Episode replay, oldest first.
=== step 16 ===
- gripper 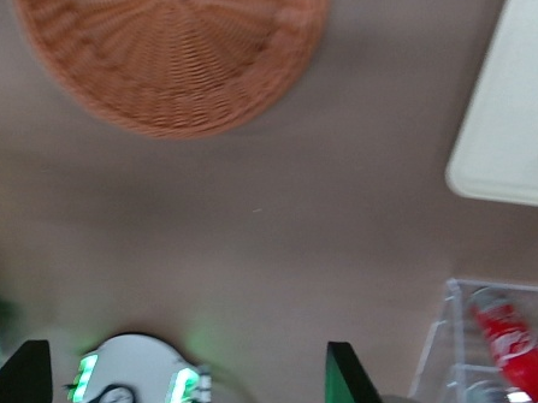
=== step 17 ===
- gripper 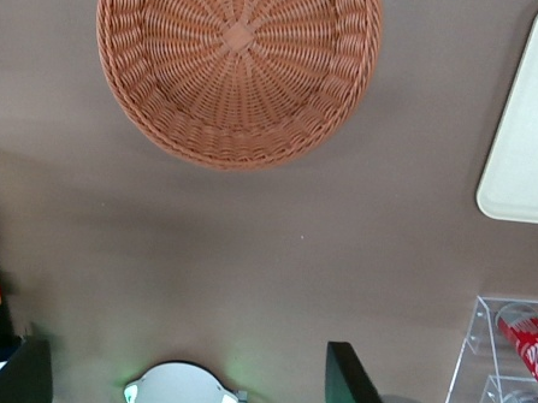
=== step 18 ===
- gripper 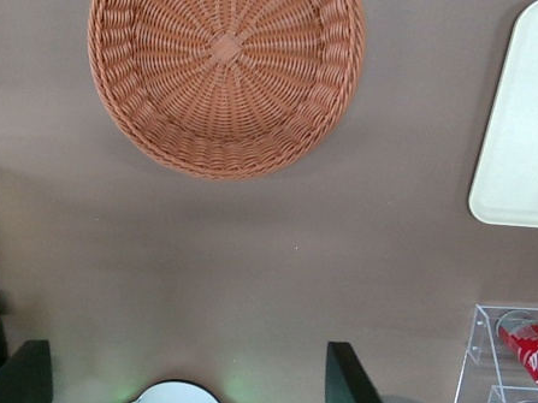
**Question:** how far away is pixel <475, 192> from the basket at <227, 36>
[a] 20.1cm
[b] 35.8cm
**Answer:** [b]

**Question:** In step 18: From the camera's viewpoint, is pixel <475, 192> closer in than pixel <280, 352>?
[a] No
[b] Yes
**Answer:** [b]

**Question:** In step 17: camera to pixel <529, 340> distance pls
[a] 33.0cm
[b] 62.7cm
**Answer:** [b]

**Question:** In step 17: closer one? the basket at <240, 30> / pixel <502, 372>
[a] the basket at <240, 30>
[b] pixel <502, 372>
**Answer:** [a]

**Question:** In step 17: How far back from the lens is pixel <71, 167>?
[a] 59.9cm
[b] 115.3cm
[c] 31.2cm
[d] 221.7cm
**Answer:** [a]

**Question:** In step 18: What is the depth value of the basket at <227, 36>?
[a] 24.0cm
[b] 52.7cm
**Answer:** [b]

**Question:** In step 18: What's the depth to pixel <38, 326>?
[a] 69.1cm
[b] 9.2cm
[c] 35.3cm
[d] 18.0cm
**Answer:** [a]

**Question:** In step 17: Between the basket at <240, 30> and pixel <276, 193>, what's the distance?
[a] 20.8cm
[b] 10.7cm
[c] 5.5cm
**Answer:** [a]

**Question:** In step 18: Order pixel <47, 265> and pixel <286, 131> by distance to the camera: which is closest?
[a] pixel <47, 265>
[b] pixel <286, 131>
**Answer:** [b]

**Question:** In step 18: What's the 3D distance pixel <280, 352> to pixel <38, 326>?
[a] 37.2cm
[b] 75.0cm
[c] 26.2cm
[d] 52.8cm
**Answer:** [a]

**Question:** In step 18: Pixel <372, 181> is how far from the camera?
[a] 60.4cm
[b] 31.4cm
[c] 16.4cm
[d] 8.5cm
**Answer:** [a]

